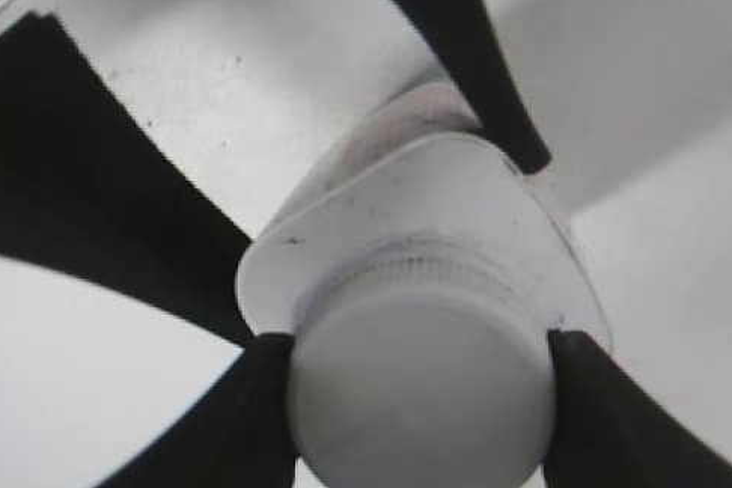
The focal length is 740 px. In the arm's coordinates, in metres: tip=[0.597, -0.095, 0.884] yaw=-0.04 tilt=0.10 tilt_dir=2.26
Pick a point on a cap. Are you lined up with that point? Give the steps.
Cap: pixel (419, 404)
Going straight down, the gripper lands at: (422, 388)
Error right in the image ≈ 0.001 m
Error up in the image ≈ 0.009 m, ignoring height (the point only appears below the landing spot because of the viewpoint)
Image right, in the arm's axes = (cos(yaw), sin(yaw)) = (cos(-0.04), sin(-0.04)) = (0.999, -0.040)
Image up, in the arm's axes = (-sin(yaw), cos(yaw)) = (0.040, 0.999)
Move = error right * image right + error up * image up = 0.001 * (0.999, -0.040) + 0.009 * (0.040, 0.999) = (0.001, 0.009) m
New position = tip + move = (0.597, -0.095) + (0.001, 0.009) = (0.598, -0.086) m
Length of the move = sqrt(0.001^2 + 0.009^2) = 0.009 m
Lined up (within 0.02 m)? 0.009 < 0.02, so yes
